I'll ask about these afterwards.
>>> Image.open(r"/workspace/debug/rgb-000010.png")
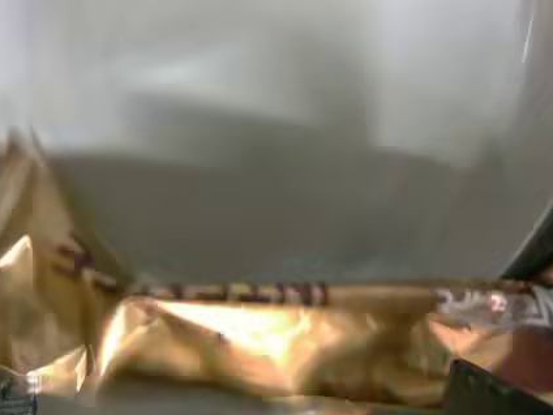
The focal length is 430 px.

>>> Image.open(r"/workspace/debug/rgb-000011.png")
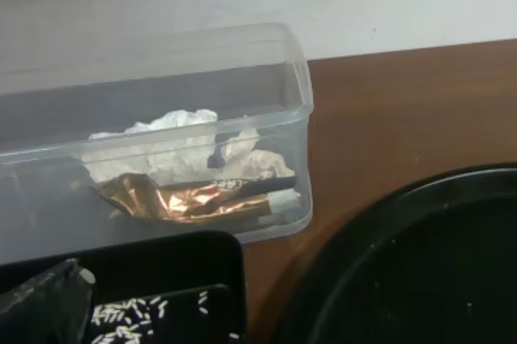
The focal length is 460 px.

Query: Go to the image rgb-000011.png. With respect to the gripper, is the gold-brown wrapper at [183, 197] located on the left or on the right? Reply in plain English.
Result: Easy: left.
